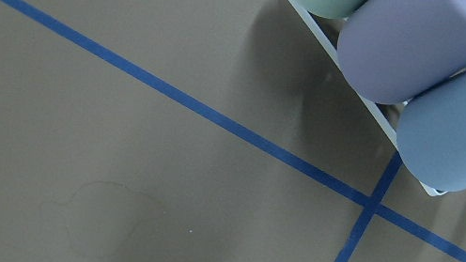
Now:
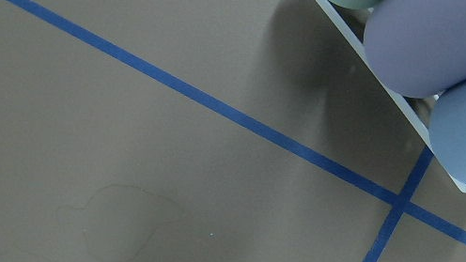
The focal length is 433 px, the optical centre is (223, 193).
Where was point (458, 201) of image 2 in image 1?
[426, 204]
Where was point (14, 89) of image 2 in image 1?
[0, 86]
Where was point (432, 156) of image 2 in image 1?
[401, 160]
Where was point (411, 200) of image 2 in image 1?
[382, 202]
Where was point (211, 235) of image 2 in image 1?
[190, 232]
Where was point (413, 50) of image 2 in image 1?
[382, 59]
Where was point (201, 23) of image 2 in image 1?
[185, 28]
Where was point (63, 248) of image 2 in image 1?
[44, 242]
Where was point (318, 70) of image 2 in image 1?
[296, 76]
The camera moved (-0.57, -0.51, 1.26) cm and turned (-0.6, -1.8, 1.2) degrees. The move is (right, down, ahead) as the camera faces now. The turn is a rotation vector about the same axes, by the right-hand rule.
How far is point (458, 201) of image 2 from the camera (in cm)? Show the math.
Match in image 1: (426, 204)
Lens distortion: small
Without the rotation = (426, 204) rotated by (0.6, 1.8, -1.2) degrees = (443, 195)
Disparity in x = 443 - 458 = -15 px
Pixels from centre = 443 - 223 = 220 px
Depth = (focal length * move right - pixels from centre * move ahead) / disparity = (433 * (-0.57) - 220 * 1.26) / (-15) = (-246.81 - 277.2) / (-15) = -524.01 / (-15) = 34.9 cm
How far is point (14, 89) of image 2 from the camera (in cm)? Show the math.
Match in image 1: (0, 86)
Lens distortion: small
Without the rotation = (0, 86) rotated by (0.6, 1.8, -1.2) degrees = (14, 87)
Disparity in y = 87 - 89 = -2 px, too small to triangulate
Depth ≈ 37.2 cm
